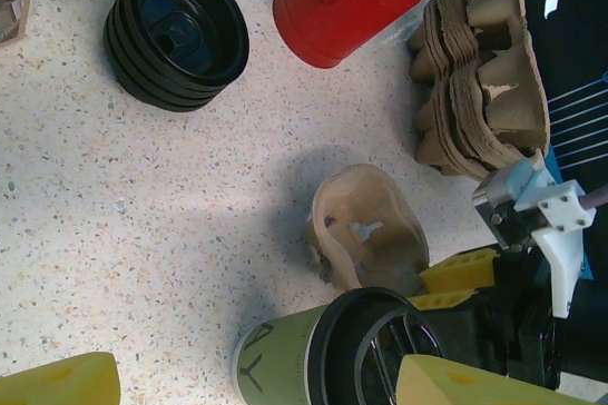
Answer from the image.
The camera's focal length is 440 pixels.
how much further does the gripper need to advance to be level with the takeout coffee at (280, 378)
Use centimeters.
Approx. 9.8 centimetres.

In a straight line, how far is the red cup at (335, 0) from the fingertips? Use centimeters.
Approx. 33.3 centimetres.

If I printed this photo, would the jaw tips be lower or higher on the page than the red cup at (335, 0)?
Lower.

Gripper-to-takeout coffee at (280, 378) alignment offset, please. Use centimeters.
1.2 centimetres to the right, 10.8 centimetres down.

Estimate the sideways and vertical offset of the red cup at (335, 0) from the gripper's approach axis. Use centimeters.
6.0 centimetres to the right, 7.0 centimetres up.

